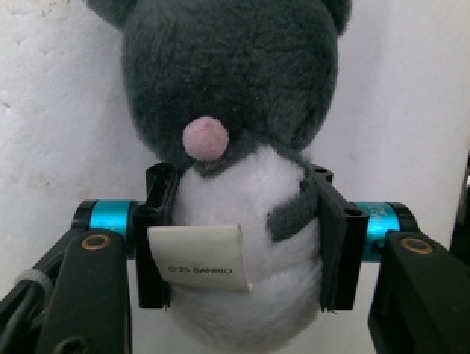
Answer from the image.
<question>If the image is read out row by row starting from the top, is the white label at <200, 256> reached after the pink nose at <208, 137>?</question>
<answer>Yes</answer>
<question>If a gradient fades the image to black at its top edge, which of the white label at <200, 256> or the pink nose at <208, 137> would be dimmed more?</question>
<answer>The pink nose</answer>
